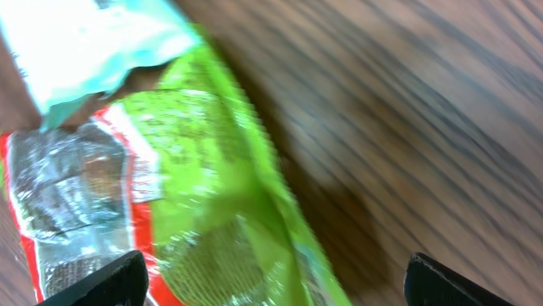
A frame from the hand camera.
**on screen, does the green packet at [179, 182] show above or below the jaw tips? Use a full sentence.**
The green packet at [179, 182] appears above the jaw tips in the camera image.

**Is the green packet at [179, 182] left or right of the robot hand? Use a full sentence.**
Relative to the end effector, the green packet at [179, 182] falls on the left.

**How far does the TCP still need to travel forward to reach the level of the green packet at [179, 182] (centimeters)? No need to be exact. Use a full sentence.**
Along the tool axis, the green packet at [179, 182] sits beyond the tool tip by 4 centimeters.

